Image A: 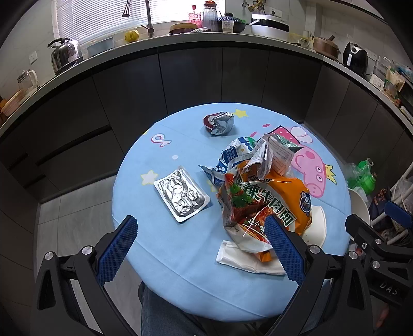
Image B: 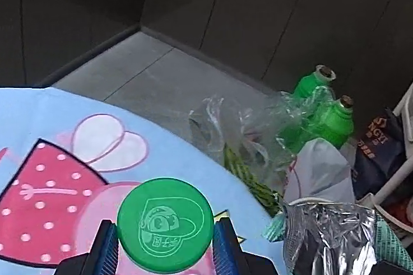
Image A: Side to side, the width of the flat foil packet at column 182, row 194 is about 6.7 cm.
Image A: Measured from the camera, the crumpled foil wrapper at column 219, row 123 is 37.4 cm away.
